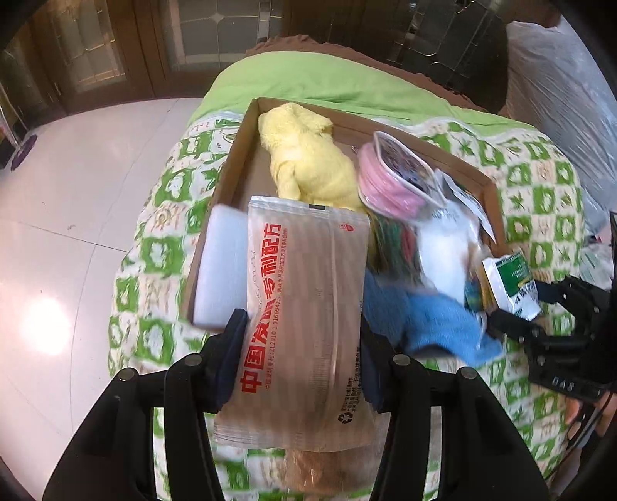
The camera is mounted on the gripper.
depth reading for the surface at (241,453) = 0.135 meters.
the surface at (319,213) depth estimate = 0.121 meters.
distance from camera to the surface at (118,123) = 0.762 meters.
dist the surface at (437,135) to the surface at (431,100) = 0.092 meters.
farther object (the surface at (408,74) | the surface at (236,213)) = The surface at (408,74).
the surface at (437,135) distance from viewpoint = 0.231 meters.
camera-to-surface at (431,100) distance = 0.260 meters.
